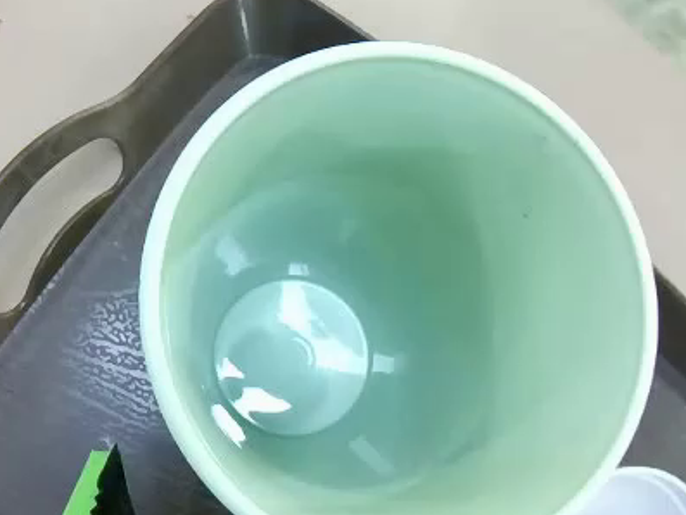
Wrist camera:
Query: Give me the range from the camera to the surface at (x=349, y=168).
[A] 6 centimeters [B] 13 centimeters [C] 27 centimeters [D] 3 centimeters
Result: [B]
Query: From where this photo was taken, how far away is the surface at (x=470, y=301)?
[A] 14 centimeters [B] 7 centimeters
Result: [A]
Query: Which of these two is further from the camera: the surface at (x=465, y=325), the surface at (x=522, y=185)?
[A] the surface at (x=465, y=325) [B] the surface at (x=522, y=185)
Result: [A]
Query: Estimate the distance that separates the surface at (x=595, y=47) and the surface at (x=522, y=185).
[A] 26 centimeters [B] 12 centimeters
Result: [A]
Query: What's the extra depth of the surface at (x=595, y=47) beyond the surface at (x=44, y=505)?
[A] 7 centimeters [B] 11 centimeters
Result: [B]
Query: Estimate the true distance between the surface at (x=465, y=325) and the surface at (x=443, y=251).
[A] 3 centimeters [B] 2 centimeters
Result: [B]
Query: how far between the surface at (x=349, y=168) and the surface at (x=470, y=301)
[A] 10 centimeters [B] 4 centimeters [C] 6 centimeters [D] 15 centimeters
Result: [B]
